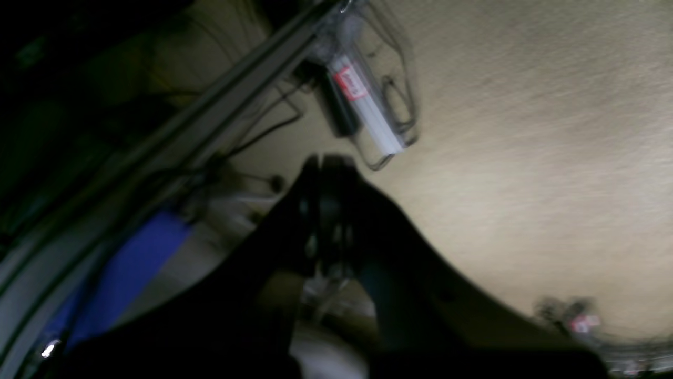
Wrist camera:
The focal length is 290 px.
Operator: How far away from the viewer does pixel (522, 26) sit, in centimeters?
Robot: Roughly 49.9 centimeters.
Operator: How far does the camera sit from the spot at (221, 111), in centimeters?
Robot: Roughly 35.3 centimeters.
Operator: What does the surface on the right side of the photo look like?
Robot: It is a plain, flat beige surface.
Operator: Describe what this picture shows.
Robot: A blurry, tilted view past a dark gripper shows a pale surface with a small silver item bearing a red label, along with loose cables, a long bar and something blue on the left.
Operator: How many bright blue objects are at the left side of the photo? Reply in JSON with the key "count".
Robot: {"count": 1}
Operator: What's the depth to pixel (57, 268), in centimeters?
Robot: Roughly 24.9 centimeters.
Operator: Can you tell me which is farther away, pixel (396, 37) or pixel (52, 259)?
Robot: Pixel (396, 37).
